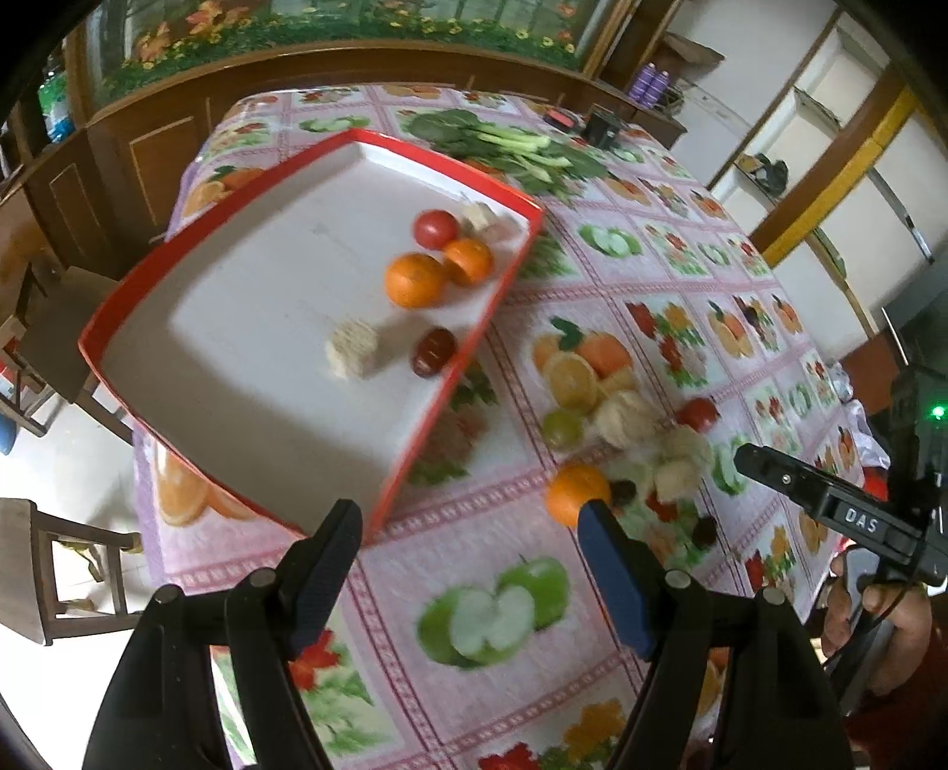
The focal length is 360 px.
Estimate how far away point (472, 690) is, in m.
0.141
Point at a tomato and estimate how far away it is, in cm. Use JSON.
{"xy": [435, 228], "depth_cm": 22.0}
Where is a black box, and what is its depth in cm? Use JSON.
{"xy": [604, 127], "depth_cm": 42.2}
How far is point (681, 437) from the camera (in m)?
0.216
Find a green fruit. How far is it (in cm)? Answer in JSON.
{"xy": [561, 428], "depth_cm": 19.8}
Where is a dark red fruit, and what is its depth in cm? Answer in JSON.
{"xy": [435, 352], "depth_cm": 18.8}
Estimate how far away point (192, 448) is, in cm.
14.0
